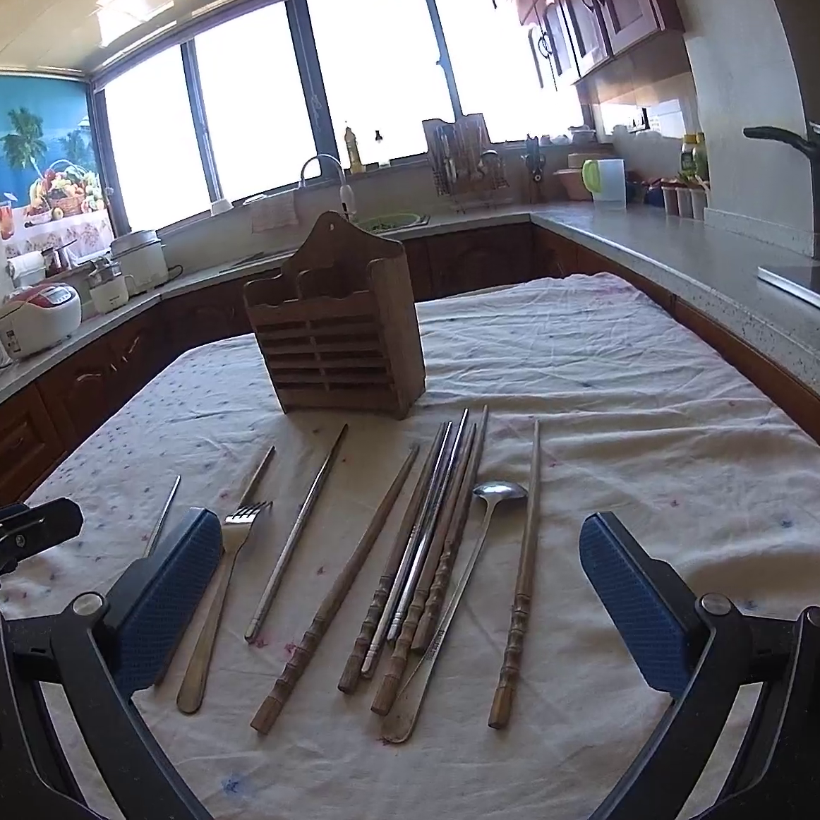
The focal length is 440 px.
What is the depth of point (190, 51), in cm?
164.5
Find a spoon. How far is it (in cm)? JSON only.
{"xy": [399, 722], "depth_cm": 14.4}
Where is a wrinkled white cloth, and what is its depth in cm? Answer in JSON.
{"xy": [654, 432], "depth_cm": 27.7}
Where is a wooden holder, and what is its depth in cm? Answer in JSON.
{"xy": [336, 331], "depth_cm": 36.6}
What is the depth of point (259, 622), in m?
0.20
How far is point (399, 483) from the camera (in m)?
0.30
